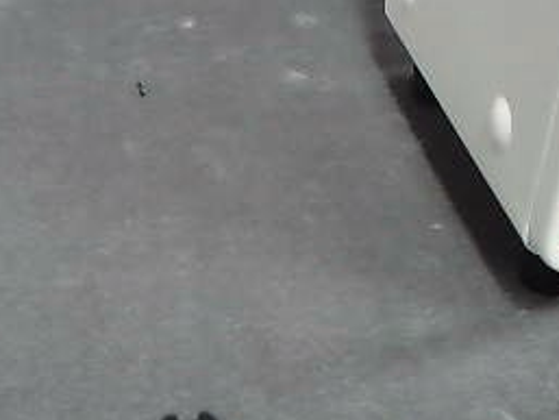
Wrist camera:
Prompt: need distance the spot at (192,64) to the spot at (190,72)
Report lengths in cm. Use a full sentence.
Response: A string stretched from the spot at (192,64) to the spot at (190,72) would measure 1.2 cm.

Prompt: Determine the distance from the spot at (425,236) to the spot at (512,262). Report lengths in cm. Use a full sentence.
Response: Measured point to point, the spot at (425,236) and the spot at (512,262) are 3.3 cm apart.

Prompt: Distance between the spot at (88,155) and the spot at (109,266) please
Report lengths in cm. Use a full sentence.
Response: The actual distance between the spot at (88,155) and the spot at (109,266) is close to 8.2 cm.

